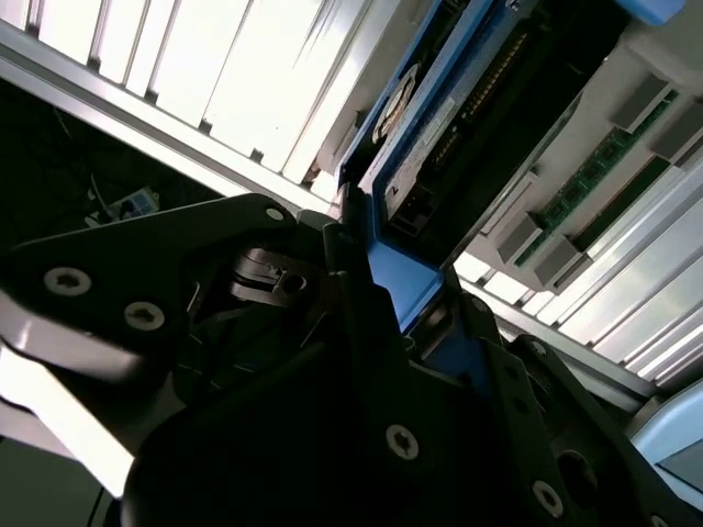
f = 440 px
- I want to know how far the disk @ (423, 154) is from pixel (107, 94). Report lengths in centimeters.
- Straight line: 26.0 centimeters.
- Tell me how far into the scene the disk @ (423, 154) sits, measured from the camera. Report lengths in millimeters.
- Maybe 129 millimeters.
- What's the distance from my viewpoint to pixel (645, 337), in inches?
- Roughly 14.5 inches.
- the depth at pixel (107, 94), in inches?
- Roughly 11.5 inches from the viewpoint.
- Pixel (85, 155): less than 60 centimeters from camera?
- No.
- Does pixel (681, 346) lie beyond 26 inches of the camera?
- No.
